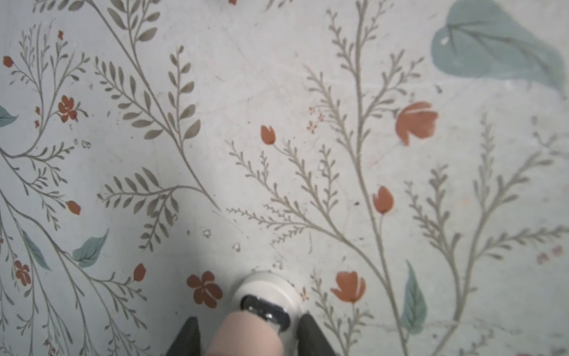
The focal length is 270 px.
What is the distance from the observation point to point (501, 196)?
3.39 inches

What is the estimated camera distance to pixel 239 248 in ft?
0.355

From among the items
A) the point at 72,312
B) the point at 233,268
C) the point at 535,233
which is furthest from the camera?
the point at 72,312

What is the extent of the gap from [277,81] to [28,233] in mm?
169

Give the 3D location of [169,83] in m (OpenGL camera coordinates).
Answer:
(-0.048, 0.037, -0.106)

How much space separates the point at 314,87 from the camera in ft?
0.307

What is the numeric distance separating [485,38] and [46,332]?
0.248 meters

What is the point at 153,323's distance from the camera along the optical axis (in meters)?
0.125

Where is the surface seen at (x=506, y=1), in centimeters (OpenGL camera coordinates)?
(5.8, 4.4, -8.0)

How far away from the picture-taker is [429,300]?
0.094m

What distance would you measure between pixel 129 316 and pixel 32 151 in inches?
3.96

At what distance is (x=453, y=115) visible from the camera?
8.6 centimetres

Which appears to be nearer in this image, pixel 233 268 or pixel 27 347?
pixel 233 268

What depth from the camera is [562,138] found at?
8.1 centimetres

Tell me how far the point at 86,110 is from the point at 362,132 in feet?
0.410

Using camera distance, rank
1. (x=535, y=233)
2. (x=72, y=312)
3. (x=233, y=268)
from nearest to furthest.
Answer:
(x=535, y=233) < (x=233, y=268) < (x=72, y=312)

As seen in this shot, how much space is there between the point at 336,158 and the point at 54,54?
14.4 cm

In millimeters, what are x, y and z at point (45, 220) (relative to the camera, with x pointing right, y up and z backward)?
(-137, -23, -136)

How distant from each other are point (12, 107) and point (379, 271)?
0.199 m

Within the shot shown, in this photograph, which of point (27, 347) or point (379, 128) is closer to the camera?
point (379, 128)

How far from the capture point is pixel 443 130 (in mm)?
87

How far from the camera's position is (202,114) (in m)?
0.104

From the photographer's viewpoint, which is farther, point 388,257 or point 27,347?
point 27,347
